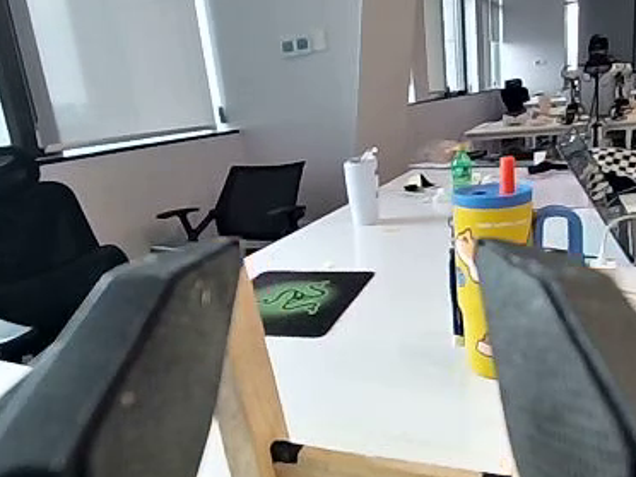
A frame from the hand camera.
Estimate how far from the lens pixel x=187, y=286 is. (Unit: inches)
2.9
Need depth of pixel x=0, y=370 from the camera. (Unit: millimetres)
692
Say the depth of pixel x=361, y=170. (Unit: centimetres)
110.3
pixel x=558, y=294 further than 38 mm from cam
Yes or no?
Yes.
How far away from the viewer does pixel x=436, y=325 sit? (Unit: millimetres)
632
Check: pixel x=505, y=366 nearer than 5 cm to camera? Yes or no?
No.
